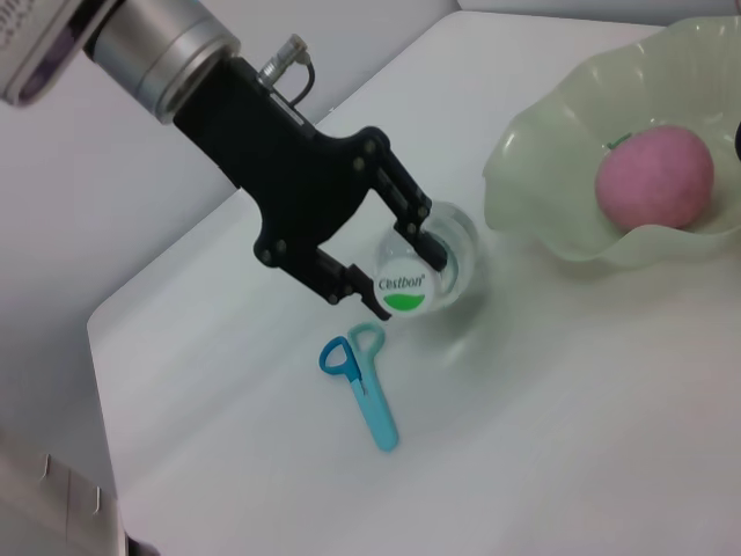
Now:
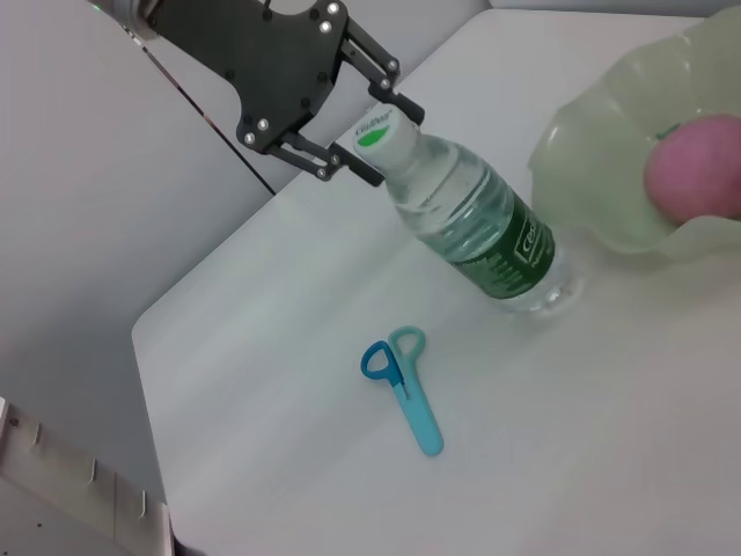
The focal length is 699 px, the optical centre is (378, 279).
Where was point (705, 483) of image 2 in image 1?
[645, 479]
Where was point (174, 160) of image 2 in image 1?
[135, 152]
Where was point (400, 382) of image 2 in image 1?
[357, 378]
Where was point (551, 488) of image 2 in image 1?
[500, 483]
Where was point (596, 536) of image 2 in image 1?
[542, 530]
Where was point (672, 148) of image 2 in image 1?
[623, 157]
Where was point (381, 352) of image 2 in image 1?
[340, 348]
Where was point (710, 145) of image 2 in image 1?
[659, 155]
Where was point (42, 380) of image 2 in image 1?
out of view
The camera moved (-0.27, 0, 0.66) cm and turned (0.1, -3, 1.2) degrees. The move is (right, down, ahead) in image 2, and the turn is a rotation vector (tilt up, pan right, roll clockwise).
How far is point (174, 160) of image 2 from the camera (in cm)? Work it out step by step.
Same point in image 1: (135, 152)
Lens distortion: small
Corrected for the turn = (135, 152) rotated by (-0.1, 3, -1.2) degrees = (173, 160)
Shift in x = 173 - 174 = -1 px, too small to triangulate
Depth by eye ≈ 81.3 cm
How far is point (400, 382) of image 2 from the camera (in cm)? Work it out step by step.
Same point in image 1: (357, 378)
Lens distortion: small
Corrected for the turn = (357, 378) rotated by (-0.1, 3, -1.2) degrees = (396, 379)
Shift in x = 396 - 400 = -4 px, too small to triangulate
Depth by eye ≈ 48.1 cm
